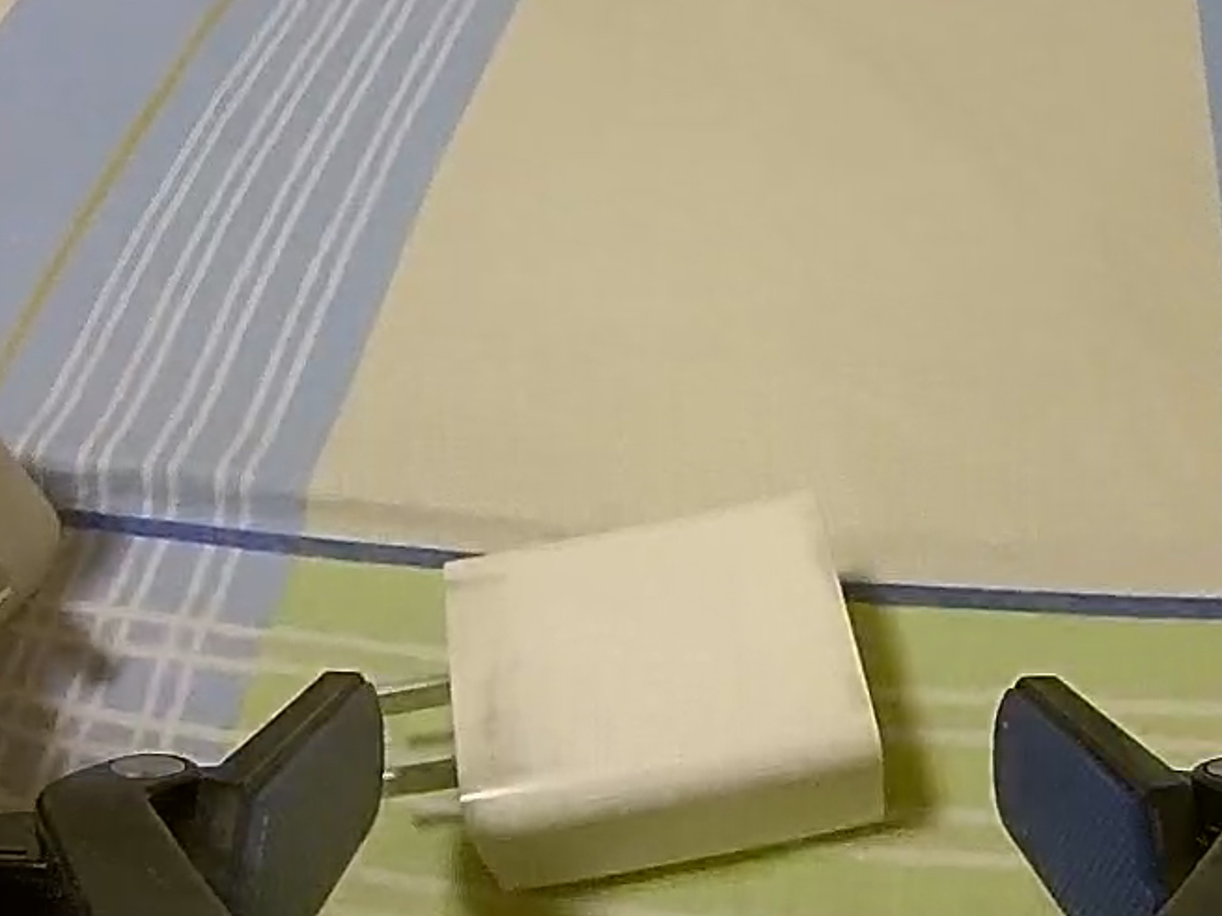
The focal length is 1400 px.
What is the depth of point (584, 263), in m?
0.25
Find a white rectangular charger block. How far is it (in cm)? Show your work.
Location: (653, 689)
Endpoints: (454, 733), (857, 656)
Span in pixels = sqrt((857 - 454)**2 + (733 - 656)**2) = 410 px
True span ~ 5.0 cm
Distance from the camera = focal length * true span / span in pixels = 1400 * 5.0 / 410 = 17.1 cm
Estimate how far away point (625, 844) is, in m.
0.17
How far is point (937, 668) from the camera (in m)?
0.19
